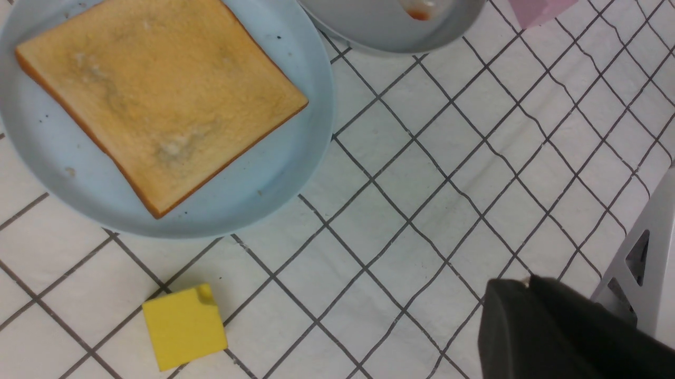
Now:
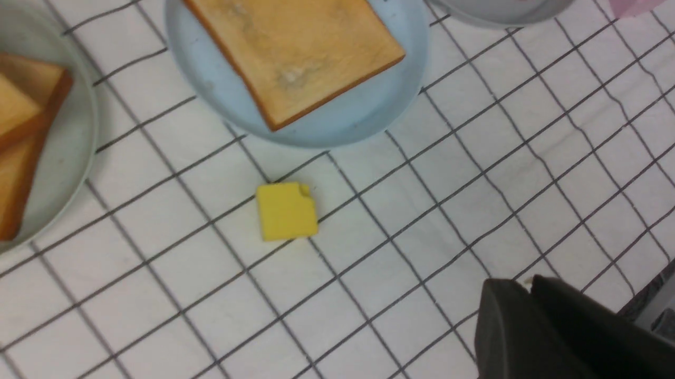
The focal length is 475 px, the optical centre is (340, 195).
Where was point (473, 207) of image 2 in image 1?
[403, 263]
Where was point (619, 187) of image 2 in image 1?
[545, 210]
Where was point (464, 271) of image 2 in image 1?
[402, 341]
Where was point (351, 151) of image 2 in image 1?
[259, 225]
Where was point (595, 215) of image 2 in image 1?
[526, 245]
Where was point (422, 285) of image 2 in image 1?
[359, 369]
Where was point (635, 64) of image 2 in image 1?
[546, 76]
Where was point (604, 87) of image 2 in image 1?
[519, 105]
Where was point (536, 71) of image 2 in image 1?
[449, 98]
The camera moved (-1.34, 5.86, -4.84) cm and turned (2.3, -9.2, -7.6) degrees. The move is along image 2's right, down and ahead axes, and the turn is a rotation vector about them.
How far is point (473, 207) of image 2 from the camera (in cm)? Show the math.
Match in image 1: (403, 263)
Lens distortion: small
With the camera's turn undone = (403, 263) rotated by (-2.3, 9.2, 7.6) degrees = (472, 298)
Shift in y = 298 − 207 = 91 px
Pixels from centre = 298 − 195 = 103 px
Depth = (focal length × move down − pixels from centre × move ahead) / shift = (475 × 5.86 − 103 × (-4.84)) / 91 = (2783.5 − (-498.52)) / 91 = 3282.02 / 91 = 36.1 cm
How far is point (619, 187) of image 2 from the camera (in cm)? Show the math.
Match in image 1: (545, 210)
Lens distortion: small
With the camera's turn undone = (545, 210) rotated by (-2.3, 9.2, 7.6) degrees = (638, 266)
Shift in y = 266 − 187 = 79 px
Pixels from centre = 266 − 195 = 71 px
Depth = (focal length × move down − pixels from centre × move ahead) / shift = (475 × 5.86 − 71 × (-4.84)) / 79 = (2783.5 − (-343.64)) / 79 = 3127.14 / 79 = 39.6 cm
